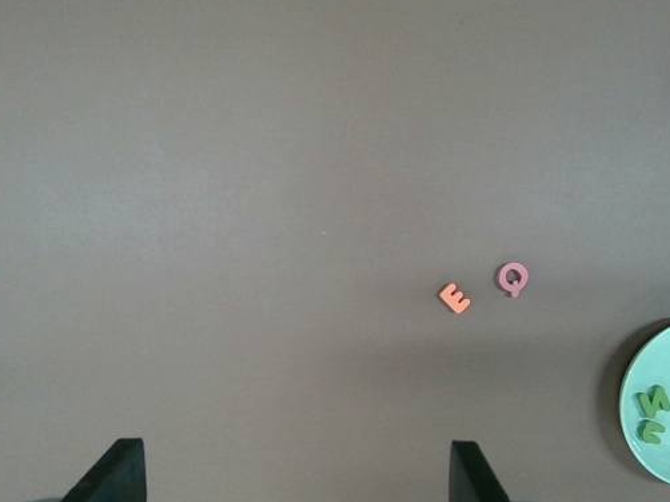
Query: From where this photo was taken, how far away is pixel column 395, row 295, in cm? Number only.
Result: 58.5
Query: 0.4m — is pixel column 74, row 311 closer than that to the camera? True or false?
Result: False.
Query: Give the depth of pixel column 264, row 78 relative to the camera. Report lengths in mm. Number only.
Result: 574
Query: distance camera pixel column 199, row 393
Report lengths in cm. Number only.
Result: 57.8
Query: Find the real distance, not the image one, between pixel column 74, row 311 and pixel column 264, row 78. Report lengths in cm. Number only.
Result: 33.5
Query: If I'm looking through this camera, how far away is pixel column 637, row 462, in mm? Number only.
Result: 601
